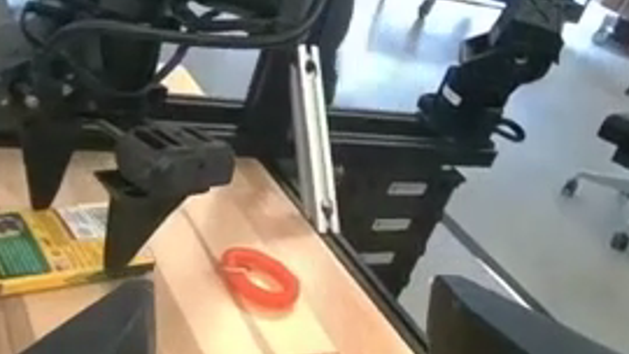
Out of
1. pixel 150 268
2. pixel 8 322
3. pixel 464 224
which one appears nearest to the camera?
pixel 8 322

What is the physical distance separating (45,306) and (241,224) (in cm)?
17.8

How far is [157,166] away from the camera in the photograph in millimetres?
346

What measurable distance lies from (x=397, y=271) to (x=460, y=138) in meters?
0.153

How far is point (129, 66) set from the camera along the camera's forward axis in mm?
375

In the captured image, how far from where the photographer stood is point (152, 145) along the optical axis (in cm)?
36.0

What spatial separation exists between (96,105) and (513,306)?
0.317 meters

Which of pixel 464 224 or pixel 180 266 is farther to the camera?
pixel 464 224

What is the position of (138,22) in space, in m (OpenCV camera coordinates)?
(-0.087, -0.076, 0.365)

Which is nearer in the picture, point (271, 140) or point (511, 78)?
point (271, 140)

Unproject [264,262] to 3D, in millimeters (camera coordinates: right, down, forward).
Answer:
(-35, 57, 507)

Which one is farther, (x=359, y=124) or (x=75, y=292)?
(x=359, y=124)

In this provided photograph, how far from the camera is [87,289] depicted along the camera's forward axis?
434 mm

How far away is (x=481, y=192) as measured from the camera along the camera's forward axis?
9.878ft

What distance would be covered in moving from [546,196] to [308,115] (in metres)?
2.733

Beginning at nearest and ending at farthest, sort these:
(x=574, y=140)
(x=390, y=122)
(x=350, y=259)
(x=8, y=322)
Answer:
(x=8, y=322) < (x=350, y=259) < (x=390, y=122) < (x=574, y=140)

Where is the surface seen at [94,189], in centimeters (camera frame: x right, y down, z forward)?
(-15.8, 0.9, 52.7)

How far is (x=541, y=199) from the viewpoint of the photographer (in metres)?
3.139

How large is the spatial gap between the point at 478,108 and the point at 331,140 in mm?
176

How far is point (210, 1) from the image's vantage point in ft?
1.207

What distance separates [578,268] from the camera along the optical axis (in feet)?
8.851

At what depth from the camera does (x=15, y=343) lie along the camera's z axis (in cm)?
37.8

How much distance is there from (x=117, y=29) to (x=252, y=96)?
11.15 inches
